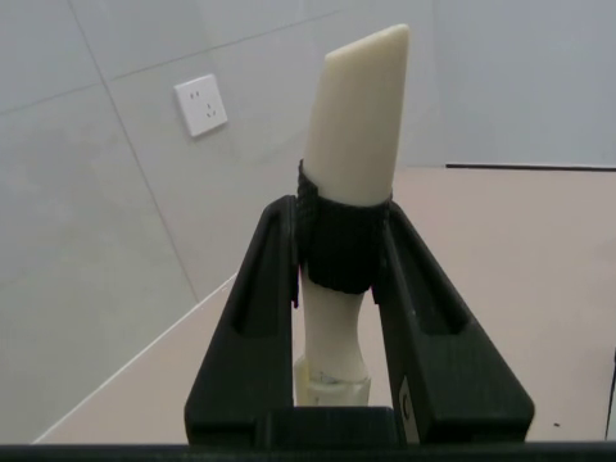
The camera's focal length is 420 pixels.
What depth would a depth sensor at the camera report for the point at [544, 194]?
The depth of the point at [544, 194] is 93.5 centimetres.
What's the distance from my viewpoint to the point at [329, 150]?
The point at [329, 150] lies at roughly 8.8 centimetres from the camera.
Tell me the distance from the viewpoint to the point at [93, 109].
The distance between the camera and the point at [93, 109] comes out to 58.7 centimetres.
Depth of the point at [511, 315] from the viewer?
From where the picture was taken, the point at [511, 315] is about 60.2 centimetres away.
